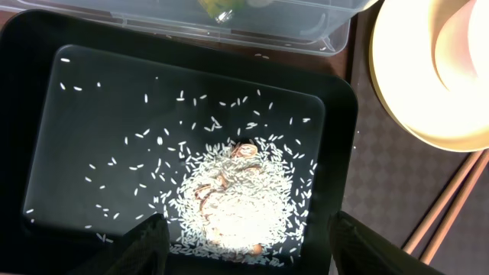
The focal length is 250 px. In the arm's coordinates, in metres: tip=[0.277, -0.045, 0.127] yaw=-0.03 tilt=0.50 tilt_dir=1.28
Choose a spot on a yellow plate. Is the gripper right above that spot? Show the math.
Yellow plate: pixel (442, 114)
Going straight down, the gripper lands at: (225, 179)
Gap right in the picture ~ 0.222 m
Gap up in the picture ~ 0.064 m
Picture right, in the arm's axes = (cos(yaw), sin(yaw)) = (cos(-0.03), sin(-0.03)) = (1.000, -0.030)
Picture up, in the arm's axes = (-sin(yaw), cos(yaw)) = (0.030, 1.000)
Move = gap right * picture right + gap up * picture up = 0.222 * (1.000, -0.030) + 0.064 * (0.030, 1.000) = (0.224, 0.057) m
New position = tip + move = (0.277, -0.045) + (0.224, 0.057) = (0.501, 0.012) m
Distance to move = sqrt(0.224**2 + 0.057**2) = 0.231 m
Lined up (within 0.02 m)? 0.231 >= 0.02, so no
